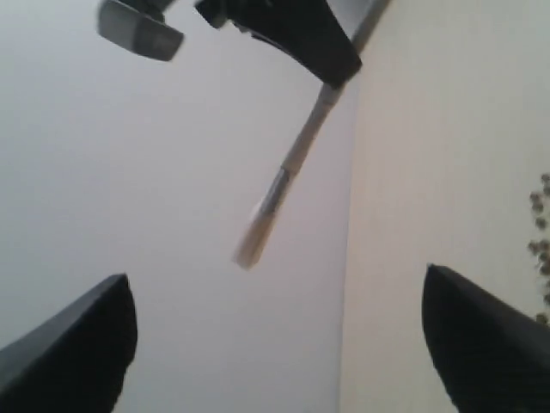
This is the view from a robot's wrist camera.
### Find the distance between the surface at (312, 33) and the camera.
6.8 in

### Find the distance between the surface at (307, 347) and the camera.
21.6 in

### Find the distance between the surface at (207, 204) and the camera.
22.4 in

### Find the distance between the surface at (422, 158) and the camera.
20.9 in

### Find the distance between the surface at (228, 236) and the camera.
22.1 in

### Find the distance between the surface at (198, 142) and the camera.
24.1 in

